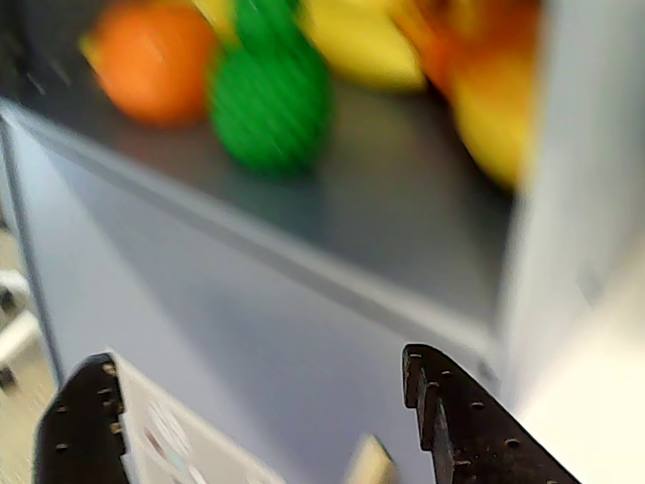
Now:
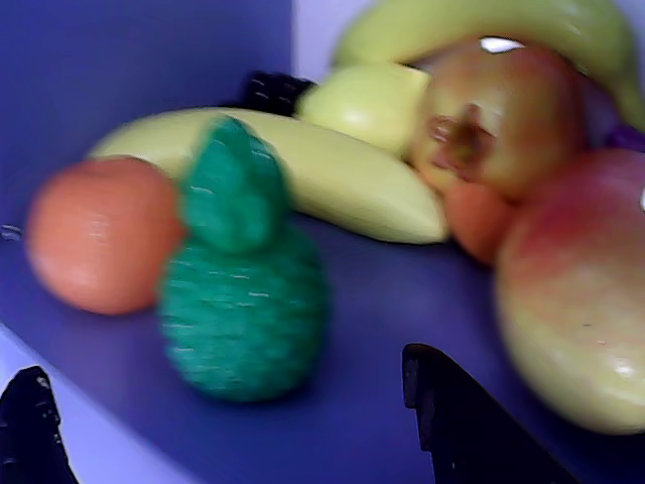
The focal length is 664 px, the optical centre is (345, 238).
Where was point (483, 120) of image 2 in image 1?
out of view
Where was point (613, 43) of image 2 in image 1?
out of view
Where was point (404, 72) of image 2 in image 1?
out of view
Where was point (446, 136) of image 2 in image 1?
out of view
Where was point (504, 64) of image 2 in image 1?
out of view
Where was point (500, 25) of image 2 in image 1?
out of view
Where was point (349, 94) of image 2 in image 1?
out of view
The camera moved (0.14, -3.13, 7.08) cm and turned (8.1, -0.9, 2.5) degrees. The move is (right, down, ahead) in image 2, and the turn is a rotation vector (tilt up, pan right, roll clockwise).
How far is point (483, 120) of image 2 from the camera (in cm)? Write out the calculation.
In image 1: out of view, so can't triangulate
Estimated depth ~ 22.8 cm
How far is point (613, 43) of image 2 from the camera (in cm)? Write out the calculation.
In image 1: out of view, so can't triangulate
Estimated depth ~ 25.5 cm
